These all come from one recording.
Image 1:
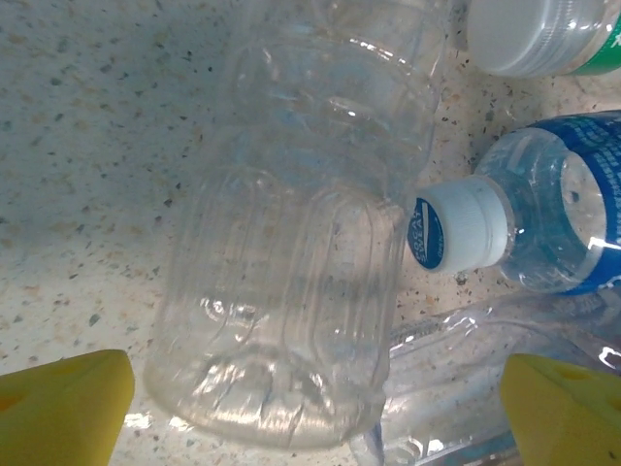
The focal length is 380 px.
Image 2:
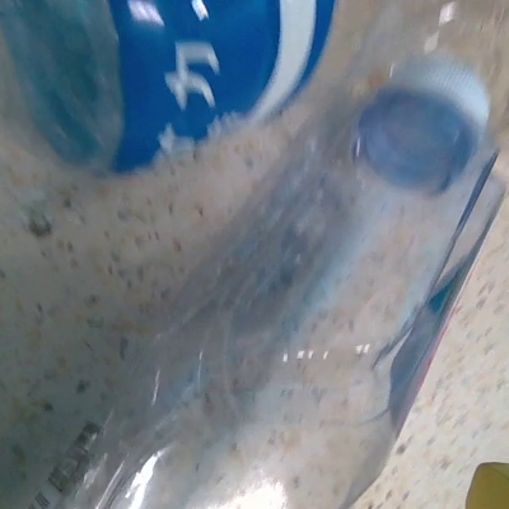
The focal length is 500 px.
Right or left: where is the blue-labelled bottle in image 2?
left
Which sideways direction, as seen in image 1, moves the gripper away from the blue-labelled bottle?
left
